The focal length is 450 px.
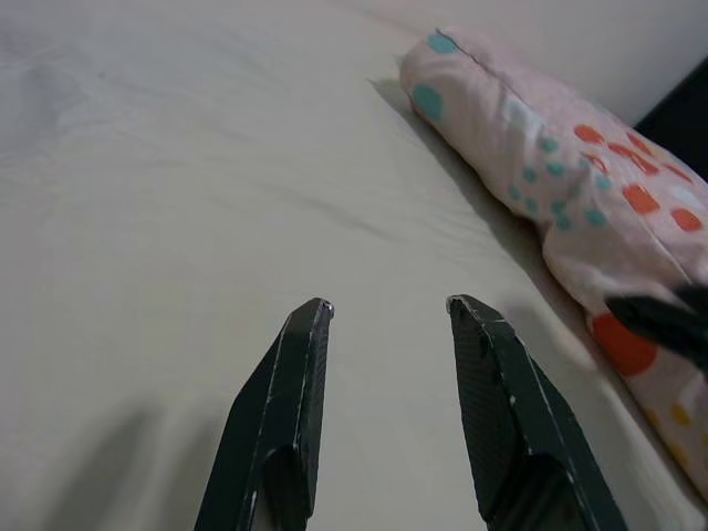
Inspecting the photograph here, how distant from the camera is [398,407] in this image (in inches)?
9.45

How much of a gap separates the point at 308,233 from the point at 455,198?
0.579 feet

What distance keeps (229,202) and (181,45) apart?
0.215 m

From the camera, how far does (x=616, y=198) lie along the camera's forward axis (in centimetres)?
33.8

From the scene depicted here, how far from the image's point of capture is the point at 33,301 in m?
0.204

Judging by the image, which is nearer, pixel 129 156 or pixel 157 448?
pixel 157 448

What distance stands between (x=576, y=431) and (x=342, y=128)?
39.3 cm

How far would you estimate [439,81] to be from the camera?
445mm

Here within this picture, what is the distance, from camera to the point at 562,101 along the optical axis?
0.408m

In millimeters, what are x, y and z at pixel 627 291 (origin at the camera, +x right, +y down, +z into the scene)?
(202, 22, 334)

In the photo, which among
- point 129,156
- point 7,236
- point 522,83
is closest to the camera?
point 7,236

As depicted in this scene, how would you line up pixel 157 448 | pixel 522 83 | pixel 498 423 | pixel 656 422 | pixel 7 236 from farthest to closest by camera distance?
pixel 522 83 → pixel 656 422 → pixel 7 236 → pixel 157 448 → pixel 498 423

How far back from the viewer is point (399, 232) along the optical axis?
0.351 m

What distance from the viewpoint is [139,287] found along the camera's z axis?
0.229 metres

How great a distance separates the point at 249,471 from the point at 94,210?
9.27 inches

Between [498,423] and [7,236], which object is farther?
[7,236]

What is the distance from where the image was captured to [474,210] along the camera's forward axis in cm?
42.2

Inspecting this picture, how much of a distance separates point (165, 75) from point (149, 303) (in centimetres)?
22.8

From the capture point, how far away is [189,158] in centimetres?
30.6

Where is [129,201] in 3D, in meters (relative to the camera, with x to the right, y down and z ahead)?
(-0.135, -0.036, 0.261)

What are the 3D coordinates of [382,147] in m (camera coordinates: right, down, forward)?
(0.022, -0.111, 0.432)

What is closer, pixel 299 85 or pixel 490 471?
pixel 490 471

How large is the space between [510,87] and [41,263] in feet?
1.267
